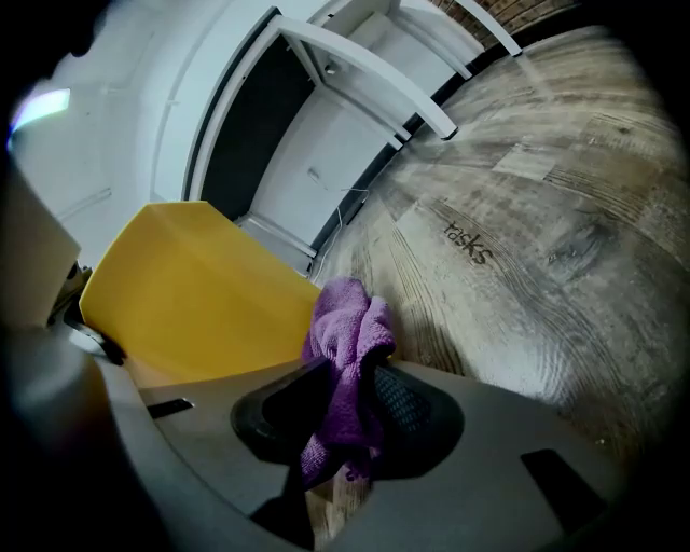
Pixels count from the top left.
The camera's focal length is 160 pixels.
The point at <361, 167> or the cloth at <347, 372>: which one is farther away from the camera? Tell me briefly.
The point at <361, 167> is farther.
what is distance of the point at <451, 260> to the camera
A rough figure will do. Tell me briefly.
Around 193 mm.
At what distance from the camera does the point at <486, 221> appear? A rough figure will do. Tell me briefly.
It's roughly 165 mm from the lens.
From where this photo was taken, how far away is the point at <231, 214>? A rough figure will do. Tell me briefly.
Its depth is about 963 mm.
